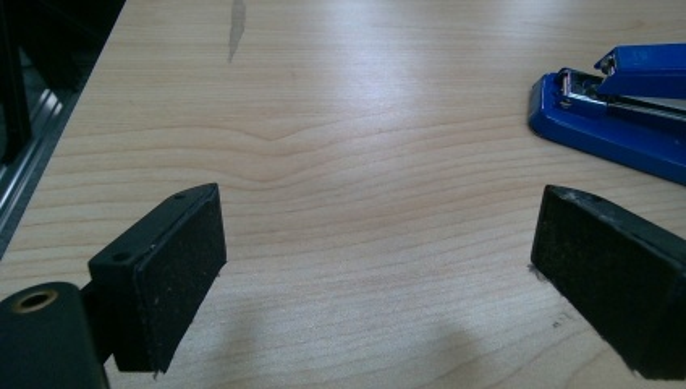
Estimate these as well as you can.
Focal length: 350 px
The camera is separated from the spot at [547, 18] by 26.3 cm.
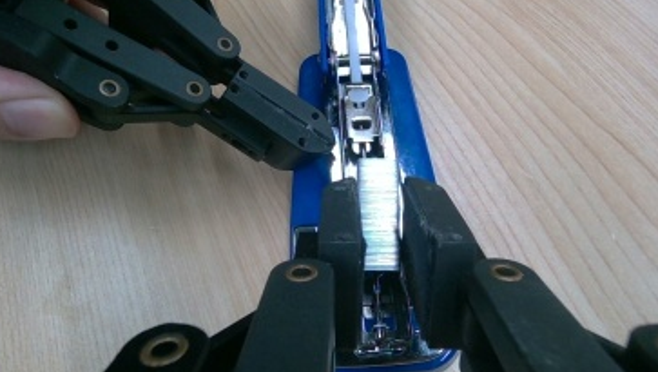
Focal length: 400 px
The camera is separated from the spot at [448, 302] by 7.5 cm.
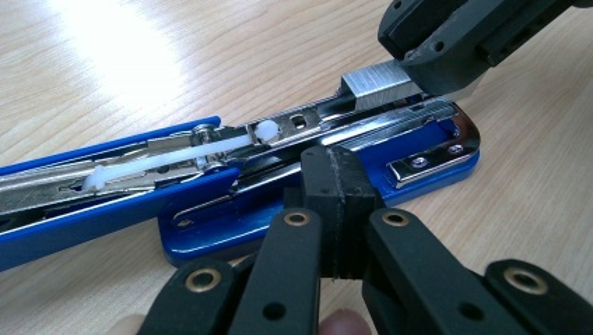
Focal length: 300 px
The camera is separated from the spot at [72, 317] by 9.7 cm.
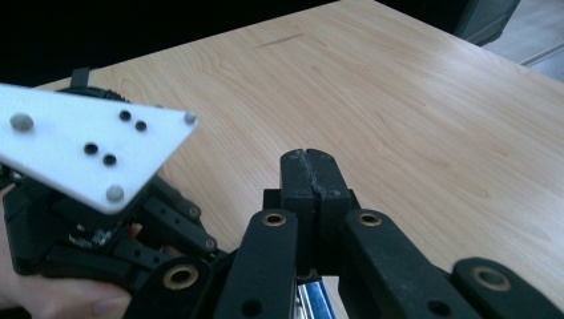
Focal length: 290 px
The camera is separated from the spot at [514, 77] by 38.5 cm.
